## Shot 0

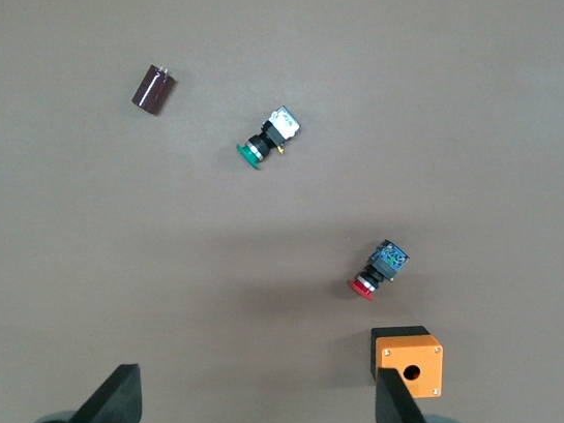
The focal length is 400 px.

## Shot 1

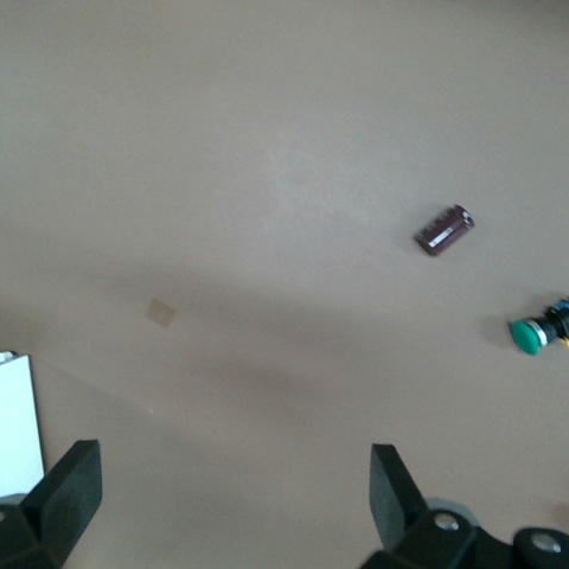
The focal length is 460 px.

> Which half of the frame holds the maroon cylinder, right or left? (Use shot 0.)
left
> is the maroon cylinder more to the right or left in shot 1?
right
